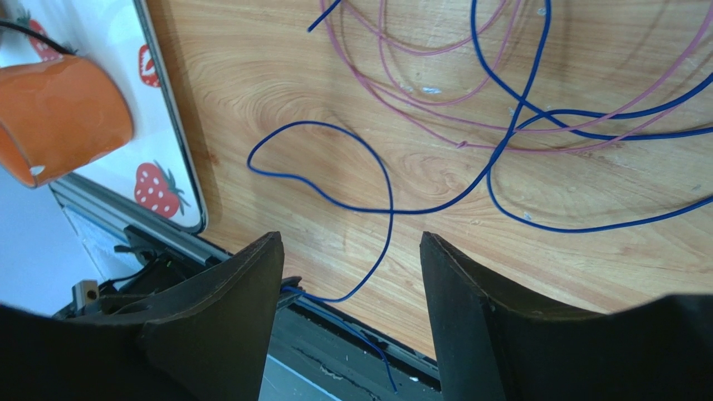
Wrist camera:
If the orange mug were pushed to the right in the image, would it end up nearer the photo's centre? yes
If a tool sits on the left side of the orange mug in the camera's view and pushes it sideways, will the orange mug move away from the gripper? no
